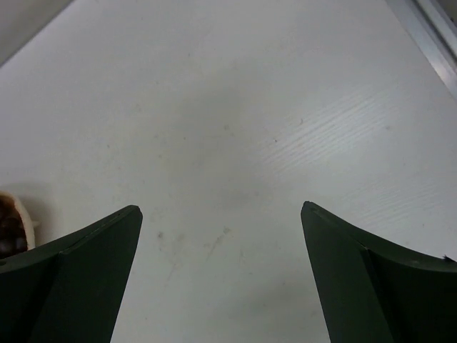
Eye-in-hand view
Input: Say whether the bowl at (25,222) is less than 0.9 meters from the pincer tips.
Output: Yes.
